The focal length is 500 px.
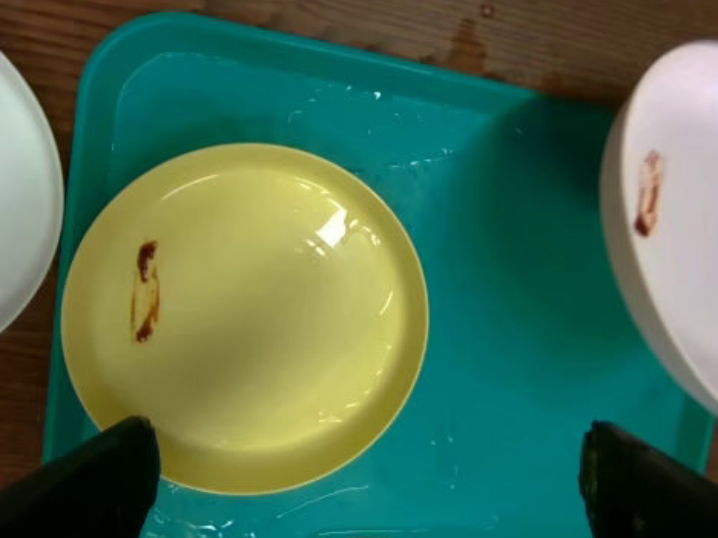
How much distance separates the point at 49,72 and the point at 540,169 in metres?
0.277

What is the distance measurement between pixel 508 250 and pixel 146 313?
0.214 m

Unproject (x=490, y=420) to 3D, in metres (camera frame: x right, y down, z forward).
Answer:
(0.085, 0.098, 0.319)

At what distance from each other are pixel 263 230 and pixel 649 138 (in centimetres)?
19.9

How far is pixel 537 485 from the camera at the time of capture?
0.331 metres

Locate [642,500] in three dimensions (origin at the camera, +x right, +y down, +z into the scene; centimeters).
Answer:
(4.3, 3.5, 7.4)

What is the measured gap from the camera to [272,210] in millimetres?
274

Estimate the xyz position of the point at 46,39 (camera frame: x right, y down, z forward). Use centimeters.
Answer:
(-15.6, -11.5, 25.0)

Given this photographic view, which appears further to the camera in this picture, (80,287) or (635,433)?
(635,433)

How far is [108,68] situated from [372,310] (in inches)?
7.34

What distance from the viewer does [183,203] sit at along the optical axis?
264mm

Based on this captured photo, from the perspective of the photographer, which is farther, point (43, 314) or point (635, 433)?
point (635, 433)

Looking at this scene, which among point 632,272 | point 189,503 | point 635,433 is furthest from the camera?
point 635,433

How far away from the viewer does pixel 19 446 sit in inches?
10.49

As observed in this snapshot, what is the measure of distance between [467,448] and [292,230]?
178 mm

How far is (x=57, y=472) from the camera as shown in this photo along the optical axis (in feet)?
0.230

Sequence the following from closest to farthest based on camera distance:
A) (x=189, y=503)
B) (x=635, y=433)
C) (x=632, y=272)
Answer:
(x=632, y=272), (x=189, y=503), (x=635, y=433)

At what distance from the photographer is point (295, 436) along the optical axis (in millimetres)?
293

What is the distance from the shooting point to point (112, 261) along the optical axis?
258 millimetres

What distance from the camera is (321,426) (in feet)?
0.968

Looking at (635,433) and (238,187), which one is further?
(635,433)

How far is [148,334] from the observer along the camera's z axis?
27.1 centimetres

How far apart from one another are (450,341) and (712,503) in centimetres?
24.7
